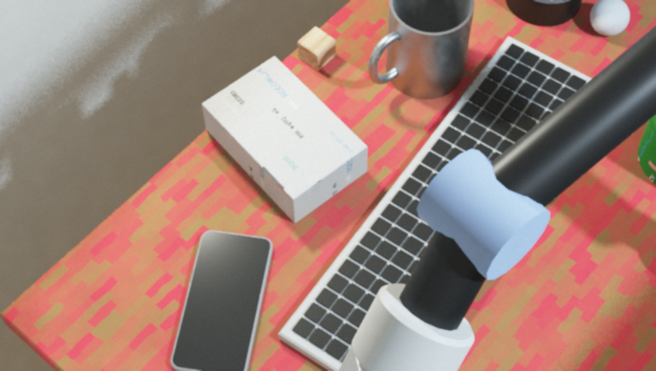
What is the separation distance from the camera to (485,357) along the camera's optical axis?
107.4 cm

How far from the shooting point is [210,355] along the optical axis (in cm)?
106.8

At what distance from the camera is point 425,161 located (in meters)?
1.167

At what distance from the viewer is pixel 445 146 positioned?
3.862 ft

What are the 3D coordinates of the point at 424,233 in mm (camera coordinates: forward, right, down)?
(1124, 95, 48)

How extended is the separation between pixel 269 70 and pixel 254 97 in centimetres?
3.7

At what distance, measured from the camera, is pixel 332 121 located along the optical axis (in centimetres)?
115.6

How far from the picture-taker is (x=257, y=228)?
3.767 feet

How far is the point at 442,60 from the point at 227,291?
32.4 cm

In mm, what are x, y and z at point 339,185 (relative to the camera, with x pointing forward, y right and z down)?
(1159, 11, 0)

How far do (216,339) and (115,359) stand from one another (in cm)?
9.8

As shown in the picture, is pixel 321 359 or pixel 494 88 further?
pixel 494 88

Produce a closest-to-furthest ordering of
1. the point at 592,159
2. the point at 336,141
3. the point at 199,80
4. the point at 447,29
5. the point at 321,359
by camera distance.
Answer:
the point at 592,159 < the point at 321,359 < the point at 336,141 < the point at 447,29 < the point at 199,80

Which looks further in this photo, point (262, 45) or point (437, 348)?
point (262, 45)

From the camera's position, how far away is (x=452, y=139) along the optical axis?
118.1cm

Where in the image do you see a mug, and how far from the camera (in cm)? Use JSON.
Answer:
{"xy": [423, 52], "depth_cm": 116.0}

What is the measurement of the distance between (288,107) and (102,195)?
0.704m

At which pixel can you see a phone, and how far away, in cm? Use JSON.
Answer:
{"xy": [222, 303], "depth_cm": 109.6}

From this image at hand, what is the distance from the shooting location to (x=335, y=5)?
2037 mm
